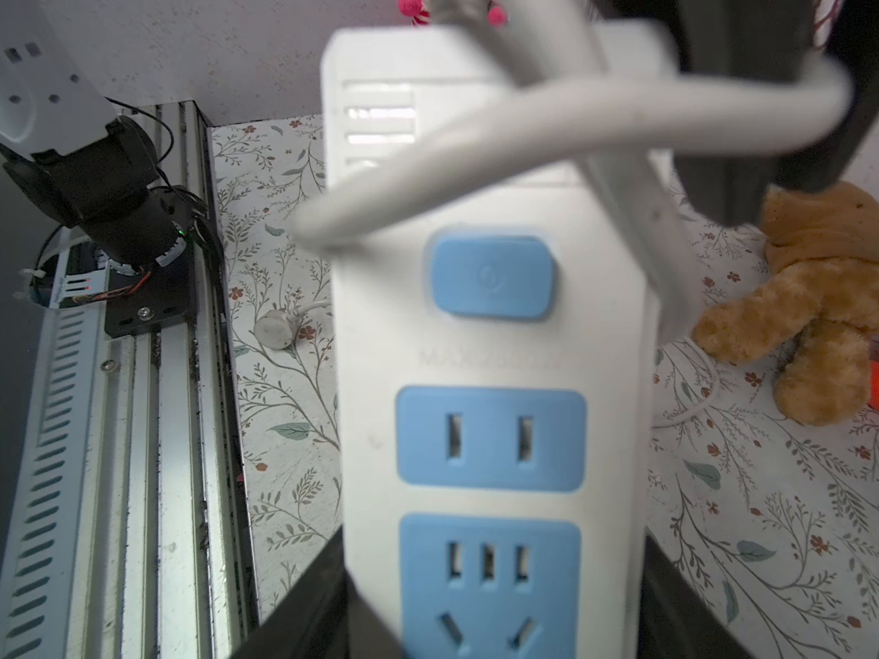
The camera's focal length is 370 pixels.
**If something is placed just right of the white plug near 276,328 in the picture, is it on the side of the white plug near 276,328 that faces the blue button near 492,273?**
Yes

**Should a gripper that must stay clear of the white plug near 276,328 avoid moving left from the power strip near 496,317, as seen by the camera?**
Yes

**At a constant speed, which of the white plug near 276,328 or the blue button near 492,273 would the camera reach sooner if heading straight for it?**
The blue button

